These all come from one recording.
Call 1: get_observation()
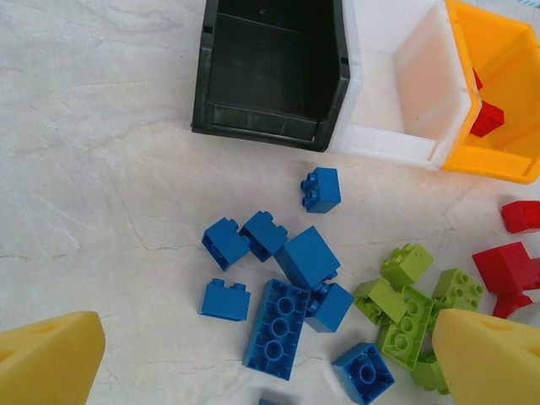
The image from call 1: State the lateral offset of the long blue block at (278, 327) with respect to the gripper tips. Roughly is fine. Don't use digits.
right one centimetre
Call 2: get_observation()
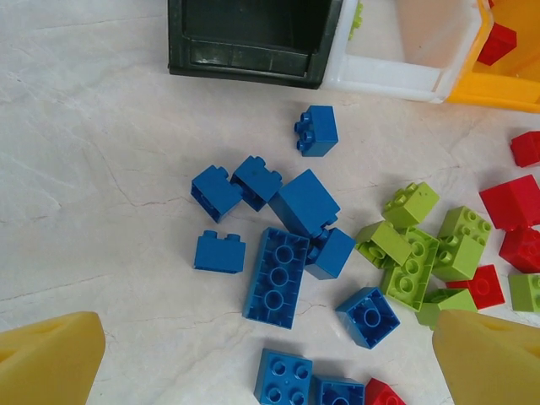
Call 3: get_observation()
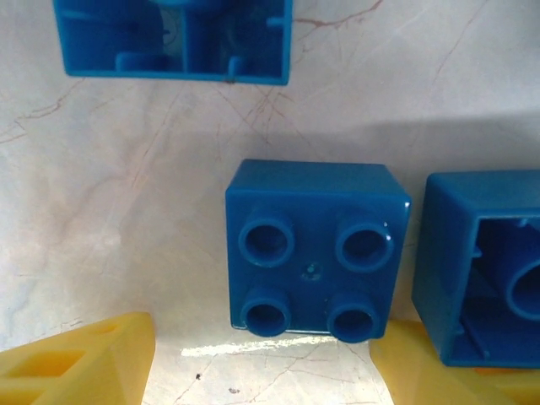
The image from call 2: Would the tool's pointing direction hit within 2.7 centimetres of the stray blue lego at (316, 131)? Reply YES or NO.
NO
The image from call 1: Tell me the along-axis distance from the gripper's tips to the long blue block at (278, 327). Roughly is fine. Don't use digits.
eleven centimetres
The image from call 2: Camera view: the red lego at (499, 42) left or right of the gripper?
right
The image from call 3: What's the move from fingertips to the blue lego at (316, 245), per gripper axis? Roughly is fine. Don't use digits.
right one centimetre, then up four centimetres, then back two centimetres
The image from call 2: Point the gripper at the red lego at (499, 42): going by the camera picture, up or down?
up
